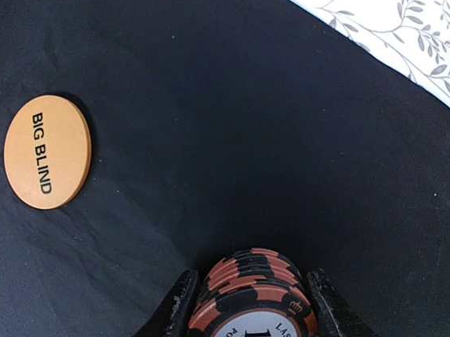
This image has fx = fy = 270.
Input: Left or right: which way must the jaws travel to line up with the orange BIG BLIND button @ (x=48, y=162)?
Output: left
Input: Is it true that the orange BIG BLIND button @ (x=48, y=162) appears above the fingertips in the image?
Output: yes
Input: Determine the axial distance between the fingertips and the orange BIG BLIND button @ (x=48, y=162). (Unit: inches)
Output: around 0.7 inches
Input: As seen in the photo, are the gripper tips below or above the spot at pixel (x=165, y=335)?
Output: above
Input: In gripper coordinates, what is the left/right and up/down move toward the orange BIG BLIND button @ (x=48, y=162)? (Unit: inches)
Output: left 3.3 inches, up 1.6 inches
